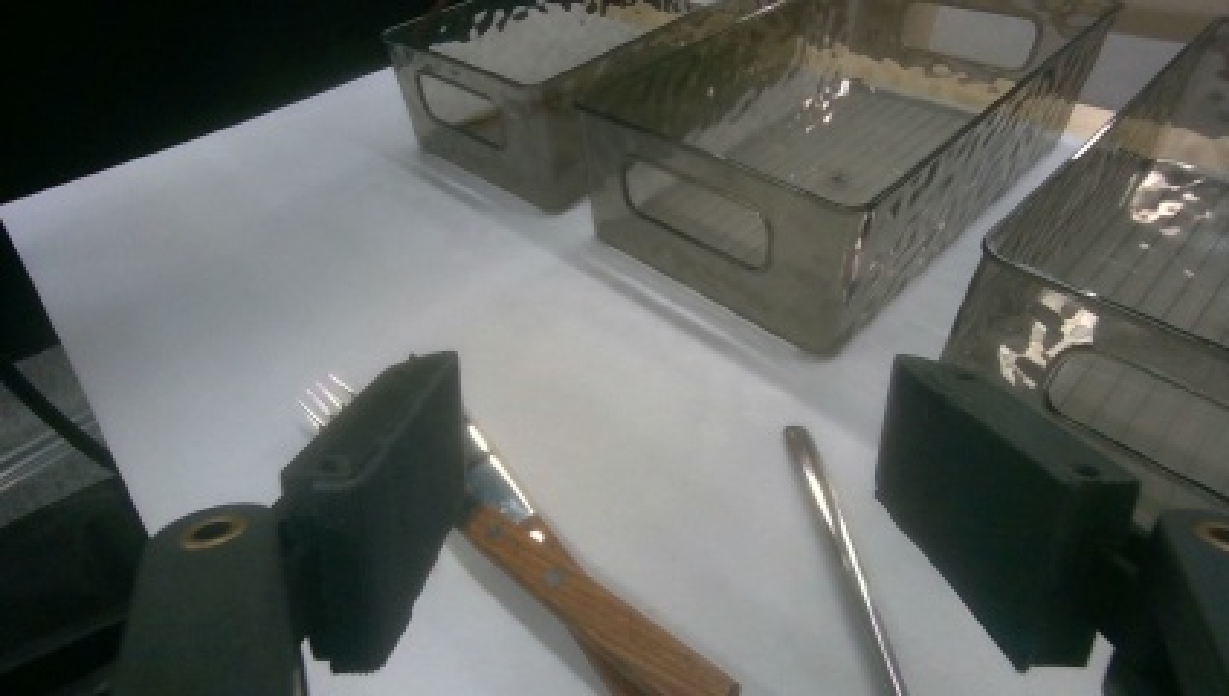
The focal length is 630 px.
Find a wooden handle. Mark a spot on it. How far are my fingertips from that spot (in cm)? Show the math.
Where the fingertips would meet: at (663, 385), depth: about 11.2 cm
Wooden handle: at (650, 656), depth: about 17.0 cm
Ahead = object depth - fingertip depth = 17.0 - 11.2 = 5.8 cm
Right of the fingertips: about 0.1 cm
Down from the fingertips: about 7.7 cm
Total distance = sqrt(ahead^2 + right^2 + down^2) = sqrt(5.8^2 + 0.1^2 + 7.7^2) = 9.6 cm
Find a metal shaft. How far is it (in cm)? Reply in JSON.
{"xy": [801, 442], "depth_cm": 24.1}
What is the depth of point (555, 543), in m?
0.213
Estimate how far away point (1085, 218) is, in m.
0.297
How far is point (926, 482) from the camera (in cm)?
8.9
